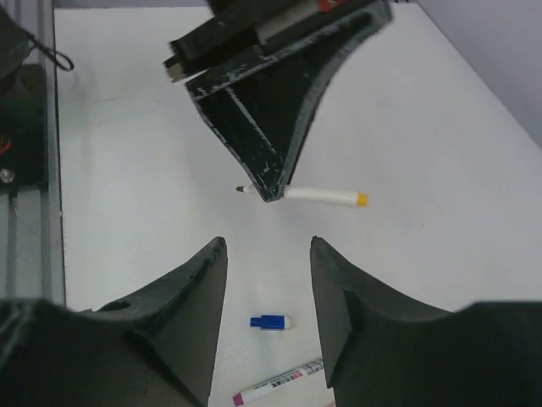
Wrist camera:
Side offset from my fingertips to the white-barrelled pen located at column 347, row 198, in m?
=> Just about 0.046 metres to the right.
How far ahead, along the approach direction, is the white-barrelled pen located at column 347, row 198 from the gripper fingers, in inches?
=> 1.9 inches.
